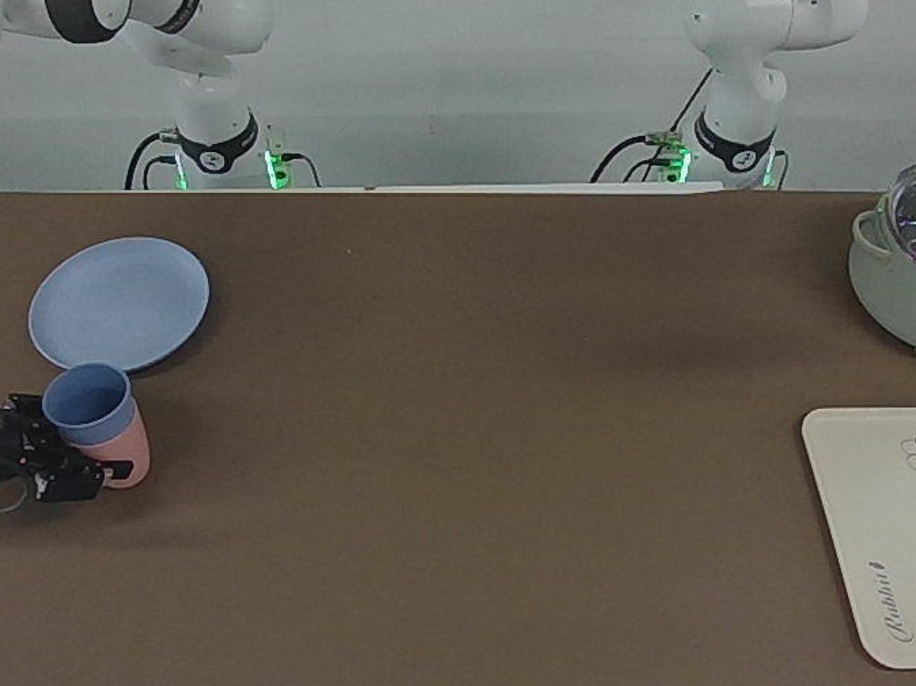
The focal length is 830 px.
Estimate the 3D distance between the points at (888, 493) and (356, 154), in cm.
140.9
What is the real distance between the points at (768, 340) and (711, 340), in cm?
7.4
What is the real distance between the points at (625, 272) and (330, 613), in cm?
60.2
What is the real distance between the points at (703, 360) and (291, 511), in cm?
54.7
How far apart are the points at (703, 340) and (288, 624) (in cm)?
62.1
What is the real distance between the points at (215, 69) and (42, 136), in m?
0.926
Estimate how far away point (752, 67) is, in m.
1.174
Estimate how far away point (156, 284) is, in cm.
112.8
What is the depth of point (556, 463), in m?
0.990
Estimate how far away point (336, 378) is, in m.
1.052
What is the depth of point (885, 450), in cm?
99.8
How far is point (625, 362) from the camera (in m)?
1.074
